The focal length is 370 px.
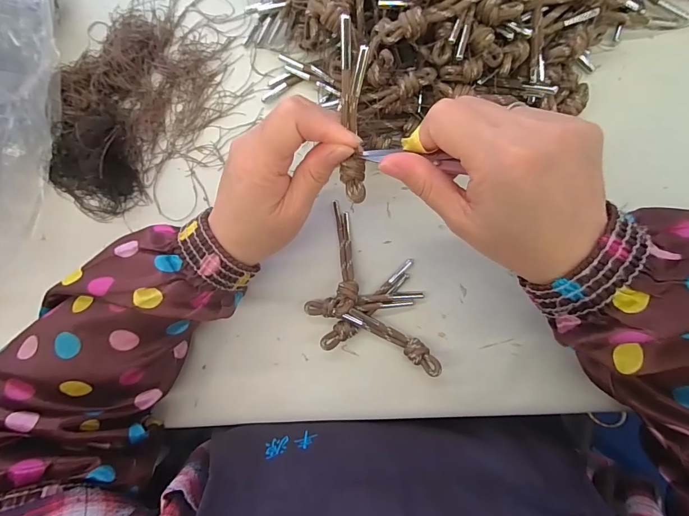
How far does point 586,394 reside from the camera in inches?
9.97

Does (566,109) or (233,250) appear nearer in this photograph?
(233,250)

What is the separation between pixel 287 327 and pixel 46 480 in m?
0.177

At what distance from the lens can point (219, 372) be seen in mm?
312

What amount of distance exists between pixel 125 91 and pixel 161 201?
0.103 meters

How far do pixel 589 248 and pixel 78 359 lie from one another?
12.14 inches

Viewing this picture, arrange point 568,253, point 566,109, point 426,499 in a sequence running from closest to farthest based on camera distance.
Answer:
point 568,253 → point 426,499 → point 566,109

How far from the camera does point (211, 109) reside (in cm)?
32.5

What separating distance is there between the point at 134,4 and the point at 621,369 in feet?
1.535

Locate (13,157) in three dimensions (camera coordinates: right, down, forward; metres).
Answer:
(-0.271, -0.082, 0.307)

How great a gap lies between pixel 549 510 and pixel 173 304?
0.258 metres

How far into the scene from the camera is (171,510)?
226 mm

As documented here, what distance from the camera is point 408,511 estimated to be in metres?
0.208

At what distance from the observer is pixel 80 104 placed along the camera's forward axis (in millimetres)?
327

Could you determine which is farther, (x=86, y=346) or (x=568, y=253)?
(x=86, y=346)

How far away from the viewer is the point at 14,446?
9.24 inches

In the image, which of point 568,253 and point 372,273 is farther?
point 372,273

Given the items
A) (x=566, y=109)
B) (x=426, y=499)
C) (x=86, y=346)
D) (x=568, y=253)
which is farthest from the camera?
(x=566, y=109)

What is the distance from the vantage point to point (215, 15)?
33.3cm

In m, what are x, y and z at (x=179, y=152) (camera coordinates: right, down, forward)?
(-0.145, -0.092, 0.329)

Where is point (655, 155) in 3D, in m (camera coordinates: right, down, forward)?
(0.230, -0.076, 0.278)

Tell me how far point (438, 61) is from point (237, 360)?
27.1 cm

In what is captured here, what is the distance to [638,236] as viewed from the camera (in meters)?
0.185
